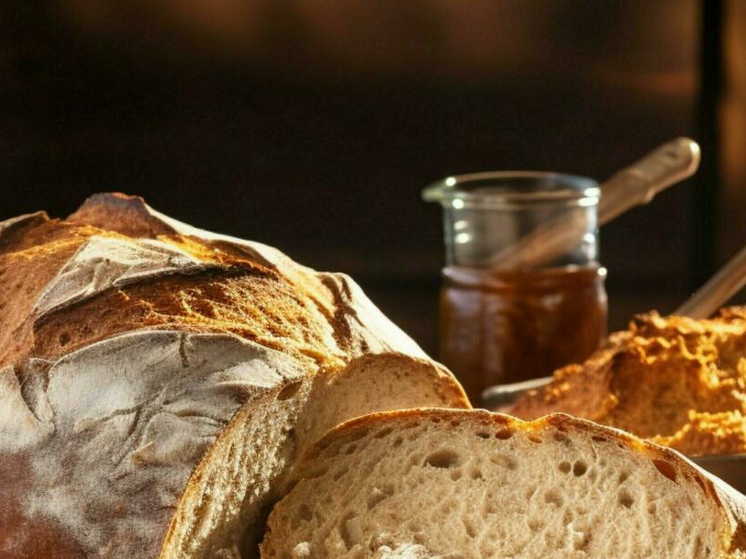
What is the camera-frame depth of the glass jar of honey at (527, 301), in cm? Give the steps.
Edges: (477, 173), (477, 400)
Physical size parallel to the image plane ≈ 10.1 cm
Apparent size = 400 − 173 = 227 px
Focal length ≈ 3170 px
Depth = focal length × physical size / apparent size = 3170 × 10.1 / 227 = 141.0 cm
